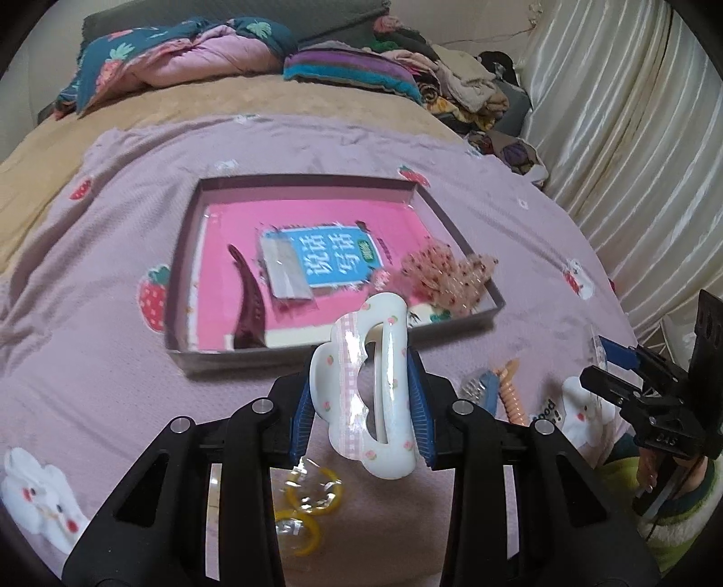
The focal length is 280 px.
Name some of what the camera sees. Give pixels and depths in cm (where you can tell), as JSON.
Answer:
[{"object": "curtain", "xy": [633, 136]}, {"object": "pink dotted scrunchie", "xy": [448, 276], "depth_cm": 26.5}, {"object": "clear bag", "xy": [307, 506]}, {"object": "open box", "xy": [213, 357], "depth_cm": 16.4}, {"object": "dark red hair clip", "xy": [246, 303], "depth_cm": 20.1}, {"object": "small silver packet", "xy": [286, 271], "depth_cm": 24.1}]

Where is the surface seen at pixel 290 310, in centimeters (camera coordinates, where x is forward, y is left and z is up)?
(23.7, 6.1, -2.0)

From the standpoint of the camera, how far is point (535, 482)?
45mm

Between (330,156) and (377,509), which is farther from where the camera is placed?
(330,156)

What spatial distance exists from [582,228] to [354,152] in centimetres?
147.8

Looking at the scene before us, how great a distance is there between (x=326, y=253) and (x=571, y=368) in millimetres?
337

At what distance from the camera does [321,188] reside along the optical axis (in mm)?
344

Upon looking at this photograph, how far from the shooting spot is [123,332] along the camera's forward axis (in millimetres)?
173

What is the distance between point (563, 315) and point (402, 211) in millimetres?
287

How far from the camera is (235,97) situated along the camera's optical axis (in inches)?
23.99

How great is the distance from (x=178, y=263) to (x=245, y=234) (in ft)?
0.302

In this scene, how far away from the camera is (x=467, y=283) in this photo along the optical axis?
0.252 metres

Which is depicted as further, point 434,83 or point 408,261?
point 434,83

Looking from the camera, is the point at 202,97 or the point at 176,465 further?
the point at 202,97

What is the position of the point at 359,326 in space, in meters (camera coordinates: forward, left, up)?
(0.114, 0.001, -0.016)

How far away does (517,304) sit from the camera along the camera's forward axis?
31.5cm

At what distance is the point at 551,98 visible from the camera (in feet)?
3.806

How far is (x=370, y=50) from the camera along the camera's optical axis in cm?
138.7
